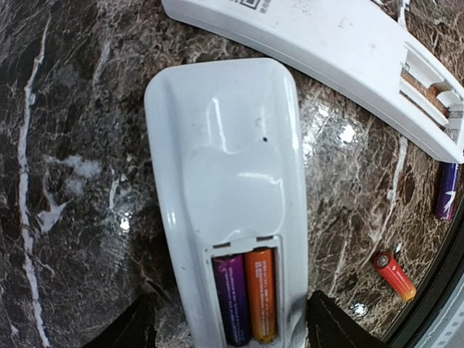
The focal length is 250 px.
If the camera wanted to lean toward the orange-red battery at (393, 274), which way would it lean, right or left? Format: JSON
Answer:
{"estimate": "right"}
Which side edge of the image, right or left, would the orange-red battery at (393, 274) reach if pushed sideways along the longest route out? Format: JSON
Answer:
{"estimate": "left"}
